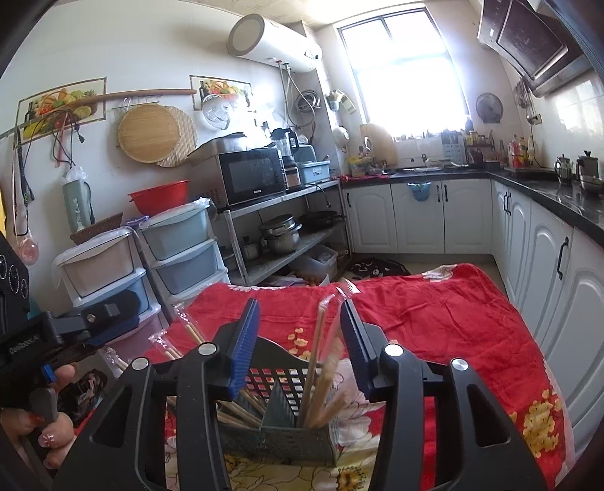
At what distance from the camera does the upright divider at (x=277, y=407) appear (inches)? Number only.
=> 8.0
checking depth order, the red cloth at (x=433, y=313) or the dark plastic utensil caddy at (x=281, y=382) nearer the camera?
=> dark plastic utensil caddy
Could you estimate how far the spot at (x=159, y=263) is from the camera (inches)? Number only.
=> 31.7
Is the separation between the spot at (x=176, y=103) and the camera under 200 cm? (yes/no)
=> yes
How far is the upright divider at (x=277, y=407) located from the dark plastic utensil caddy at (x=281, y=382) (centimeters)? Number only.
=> 3.3
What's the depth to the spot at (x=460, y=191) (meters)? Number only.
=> 1.360
